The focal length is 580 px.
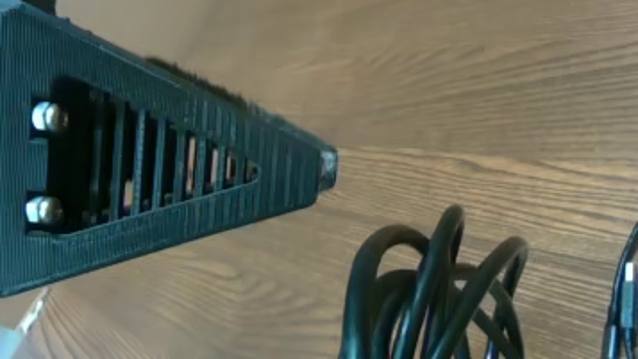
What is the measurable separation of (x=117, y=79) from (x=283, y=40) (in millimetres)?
741

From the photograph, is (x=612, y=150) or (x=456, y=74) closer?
(x=612, y=150)

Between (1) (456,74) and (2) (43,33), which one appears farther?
(1) (456,74)

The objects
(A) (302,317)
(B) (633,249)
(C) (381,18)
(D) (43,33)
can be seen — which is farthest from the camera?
(C) (381,18)

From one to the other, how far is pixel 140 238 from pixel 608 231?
0.339 m

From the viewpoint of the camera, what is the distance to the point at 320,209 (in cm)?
59.9

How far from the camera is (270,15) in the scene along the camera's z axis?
0.928m

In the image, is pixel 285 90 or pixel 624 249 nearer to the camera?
pixel 624 249

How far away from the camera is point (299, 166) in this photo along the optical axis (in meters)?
0.144

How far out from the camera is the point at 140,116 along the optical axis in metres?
0.139

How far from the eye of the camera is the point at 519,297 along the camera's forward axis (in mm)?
400

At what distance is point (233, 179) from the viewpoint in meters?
0.142

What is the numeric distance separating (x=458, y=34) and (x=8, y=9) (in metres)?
0.520

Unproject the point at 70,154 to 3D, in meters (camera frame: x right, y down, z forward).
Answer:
(-0.057, -0.006, 0.139)

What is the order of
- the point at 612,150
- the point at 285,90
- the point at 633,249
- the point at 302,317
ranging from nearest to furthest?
the point at 633,249 < the point at 612,150 < the point at 302,317 < the point at 285,90

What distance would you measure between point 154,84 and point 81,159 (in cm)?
2.5

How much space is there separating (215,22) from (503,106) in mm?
707

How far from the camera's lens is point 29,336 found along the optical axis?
3.000ft

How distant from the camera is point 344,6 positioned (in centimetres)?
78.1

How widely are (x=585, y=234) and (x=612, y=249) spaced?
22 mm

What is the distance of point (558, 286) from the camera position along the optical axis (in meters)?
0.384

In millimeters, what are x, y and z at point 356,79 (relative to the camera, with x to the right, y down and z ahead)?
(45, -116, 674)

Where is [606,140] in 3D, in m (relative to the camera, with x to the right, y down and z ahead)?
(0.214, -0.029, 0.415)
